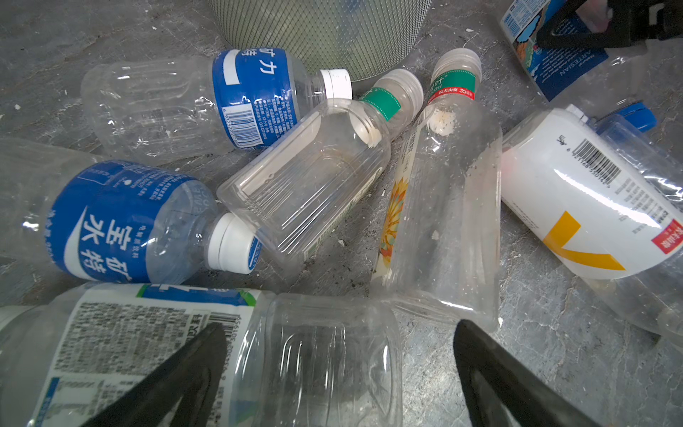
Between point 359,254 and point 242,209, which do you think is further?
point 359,254

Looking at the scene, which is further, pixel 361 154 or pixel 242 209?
pixel 361 154

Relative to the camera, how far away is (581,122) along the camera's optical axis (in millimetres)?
155

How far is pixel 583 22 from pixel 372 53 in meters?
0.19

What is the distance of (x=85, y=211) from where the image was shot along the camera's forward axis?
0.364 feet

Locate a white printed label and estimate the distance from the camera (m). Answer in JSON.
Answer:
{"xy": [160, 342], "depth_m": 0.096}

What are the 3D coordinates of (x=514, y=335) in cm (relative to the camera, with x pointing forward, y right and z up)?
(17.3, 12.6, -9.1)

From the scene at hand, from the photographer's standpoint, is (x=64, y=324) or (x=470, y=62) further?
(x=470, y=62)

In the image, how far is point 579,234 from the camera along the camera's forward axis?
0.15m

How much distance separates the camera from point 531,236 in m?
0.20

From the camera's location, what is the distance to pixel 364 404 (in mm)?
102

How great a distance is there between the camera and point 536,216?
0.549ft

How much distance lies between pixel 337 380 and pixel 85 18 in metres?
0.36

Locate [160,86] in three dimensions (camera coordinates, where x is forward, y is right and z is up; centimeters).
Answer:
(14.2, -10.8, 6.4)

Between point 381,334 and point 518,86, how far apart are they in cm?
28.8

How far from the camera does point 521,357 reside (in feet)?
0.56

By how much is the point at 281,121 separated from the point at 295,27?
68 millimetres

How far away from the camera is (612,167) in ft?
0.47
